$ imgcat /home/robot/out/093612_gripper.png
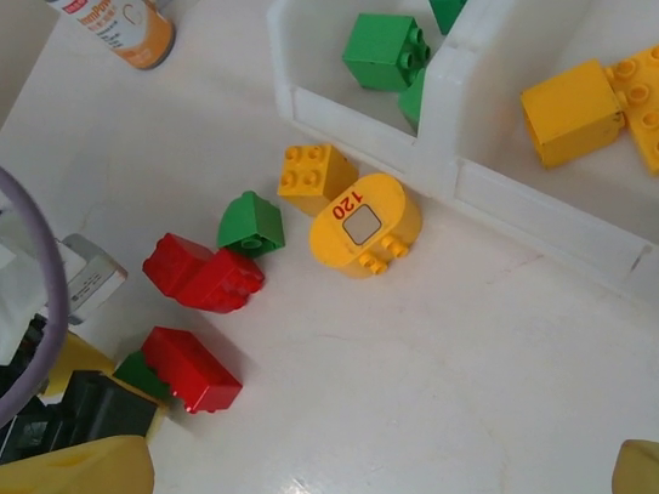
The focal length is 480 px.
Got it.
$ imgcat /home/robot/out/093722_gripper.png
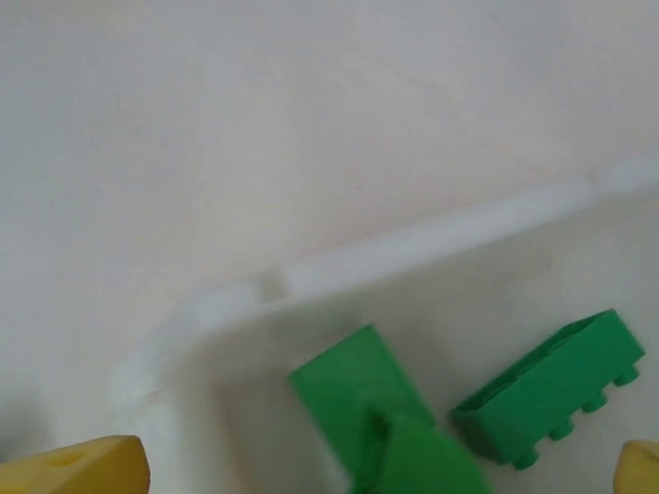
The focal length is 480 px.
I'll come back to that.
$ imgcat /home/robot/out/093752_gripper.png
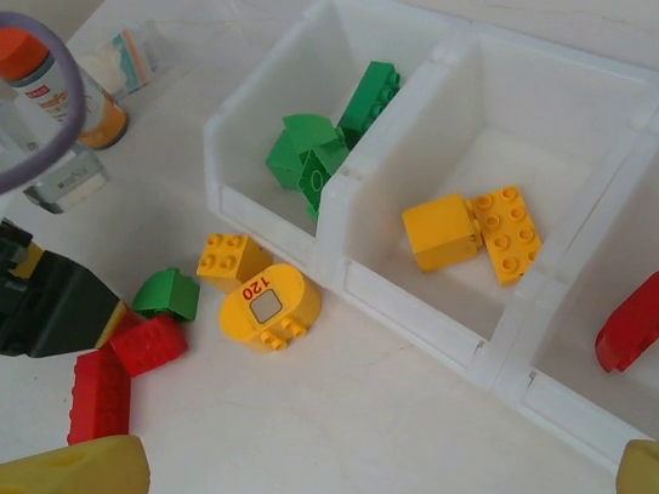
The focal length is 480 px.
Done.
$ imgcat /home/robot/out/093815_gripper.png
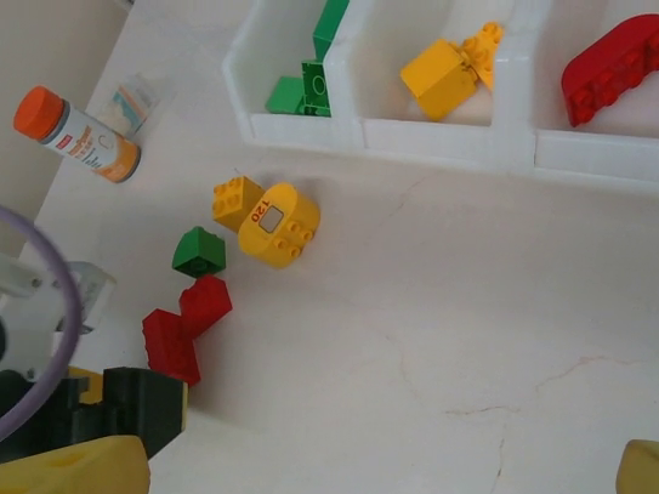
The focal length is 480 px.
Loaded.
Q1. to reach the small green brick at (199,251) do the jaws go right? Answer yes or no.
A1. No

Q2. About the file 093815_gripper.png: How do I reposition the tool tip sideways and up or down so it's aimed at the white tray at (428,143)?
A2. 1.1 inches to the right, then 0.8 inches up

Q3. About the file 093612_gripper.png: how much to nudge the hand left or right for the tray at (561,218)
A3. 3.1 inches to the right

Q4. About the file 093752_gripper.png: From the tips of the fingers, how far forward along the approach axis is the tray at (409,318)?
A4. 6.5 inches

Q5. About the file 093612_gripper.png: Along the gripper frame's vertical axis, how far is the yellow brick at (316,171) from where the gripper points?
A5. 0.4 inches up

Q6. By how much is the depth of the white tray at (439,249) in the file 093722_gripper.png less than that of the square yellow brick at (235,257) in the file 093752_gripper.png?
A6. 8.0 inches

